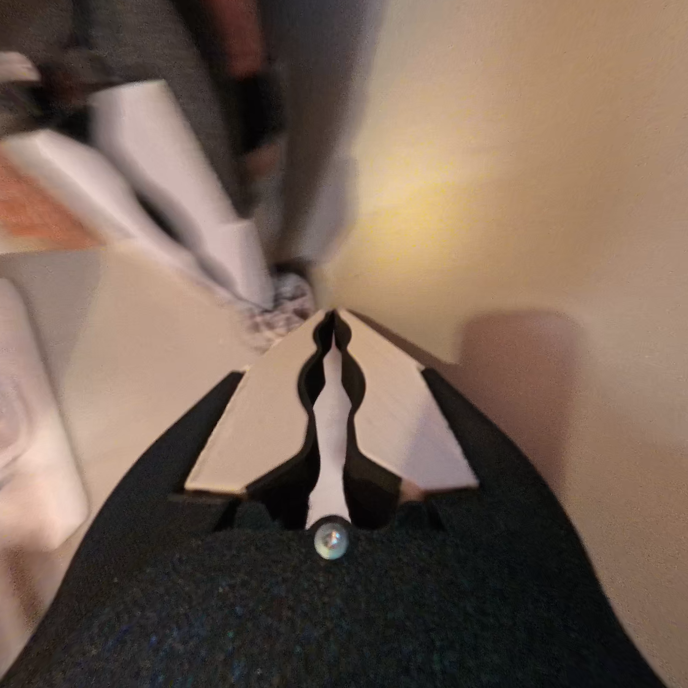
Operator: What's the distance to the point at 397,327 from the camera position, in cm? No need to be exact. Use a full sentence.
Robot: The z-distance from the camera to the point at 397,327 is 15 cm.
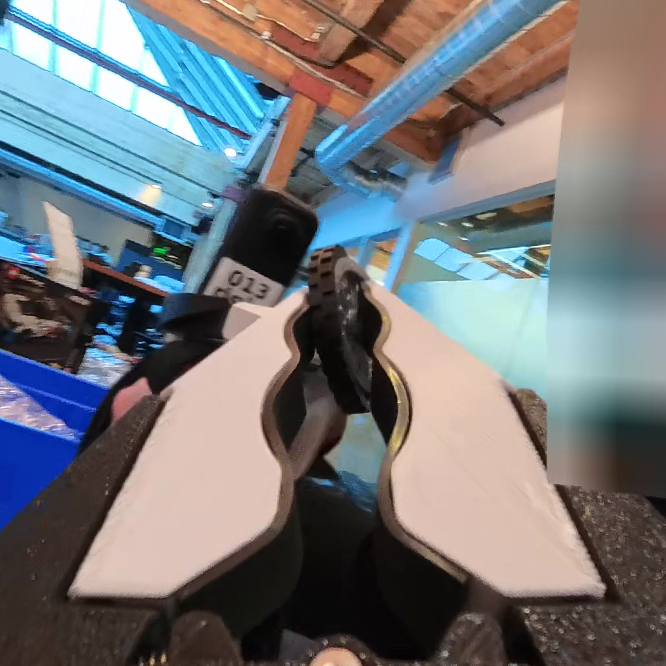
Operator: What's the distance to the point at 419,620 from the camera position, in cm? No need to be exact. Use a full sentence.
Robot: The z-distance from the camera to the point at 419,620 is 7 cm.
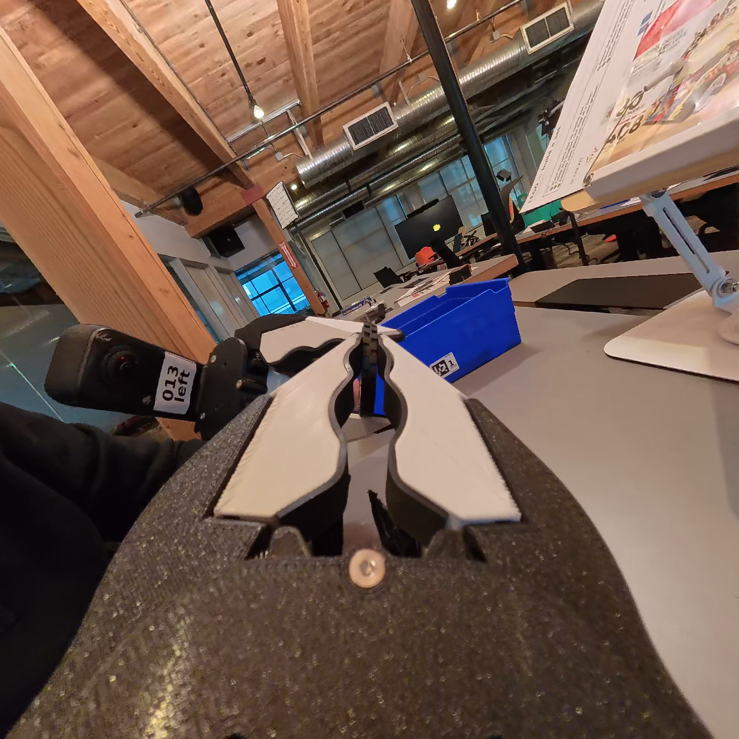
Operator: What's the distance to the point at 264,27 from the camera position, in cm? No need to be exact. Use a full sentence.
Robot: The z-distance from the camera to the point at 264,27 is 293 cm.
